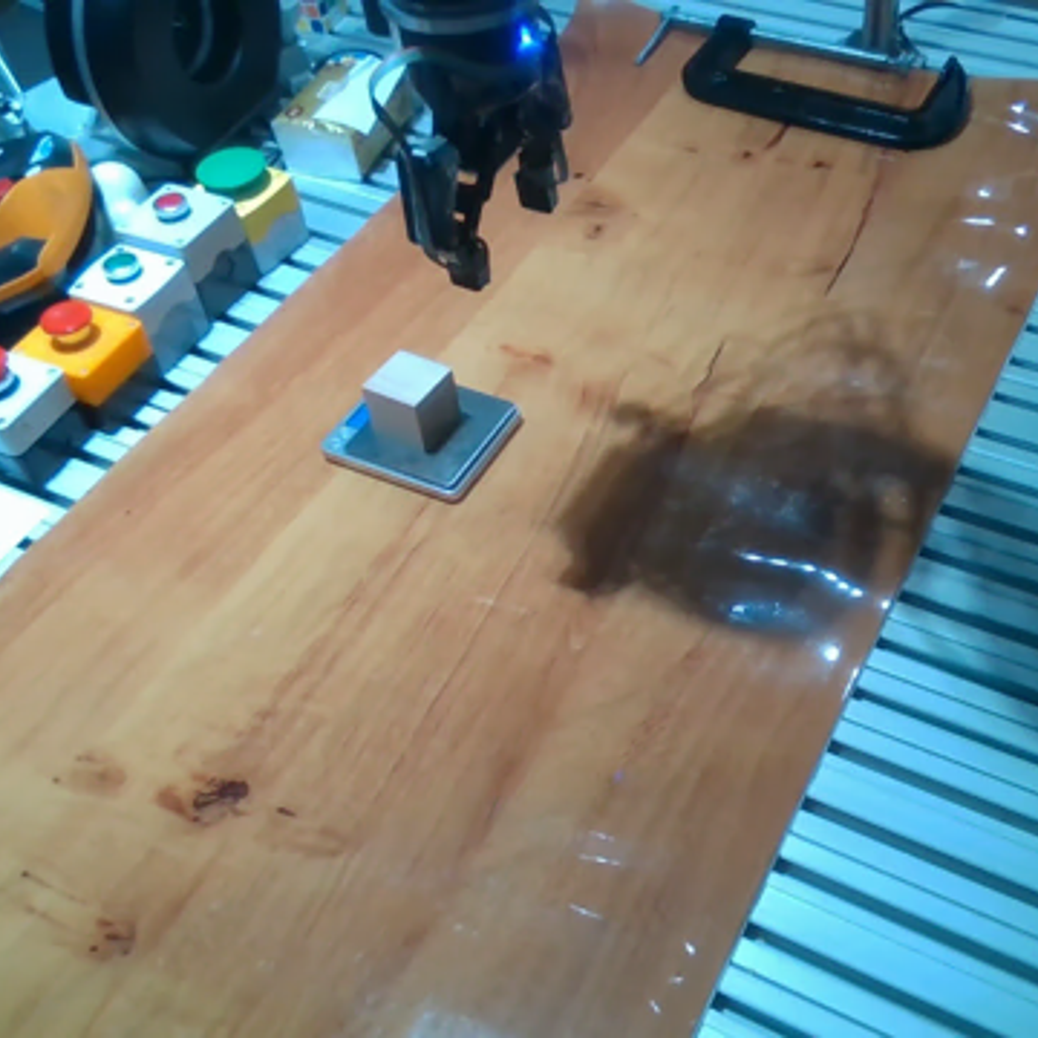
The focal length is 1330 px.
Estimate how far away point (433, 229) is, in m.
0.766
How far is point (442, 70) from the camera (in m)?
0.716
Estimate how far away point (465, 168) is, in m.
0.771
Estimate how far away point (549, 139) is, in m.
0.826
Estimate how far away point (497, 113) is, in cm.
76.6
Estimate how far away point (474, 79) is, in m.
0.717
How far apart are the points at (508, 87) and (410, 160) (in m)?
0.067
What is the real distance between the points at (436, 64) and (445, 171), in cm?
5.6
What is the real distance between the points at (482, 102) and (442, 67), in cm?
2.8
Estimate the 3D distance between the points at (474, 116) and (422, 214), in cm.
6.3
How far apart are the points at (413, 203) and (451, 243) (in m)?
0.030
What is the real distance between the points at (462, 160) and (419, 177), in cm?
3.1
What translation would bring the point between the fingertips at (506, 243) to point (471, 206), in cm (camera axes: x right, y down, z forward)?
-1.1, -0.6, -7.4
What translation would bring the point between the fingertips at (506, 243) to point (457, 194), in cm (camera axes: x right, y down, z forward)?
-1.9, -1.4, -7.1
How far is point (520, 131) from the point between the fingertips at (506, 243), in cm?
7.7
